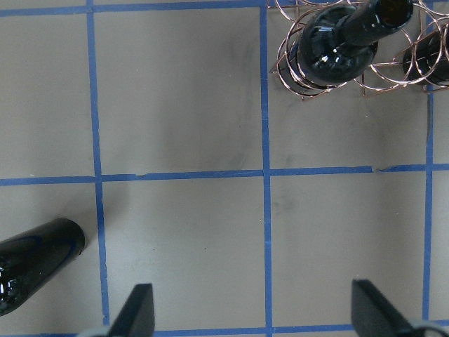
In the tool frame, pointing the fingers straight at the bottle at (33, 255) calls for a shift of 22 centimetres to the left and 6 centimetres down.
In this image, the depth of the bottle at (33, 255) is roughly 35 centimetres.
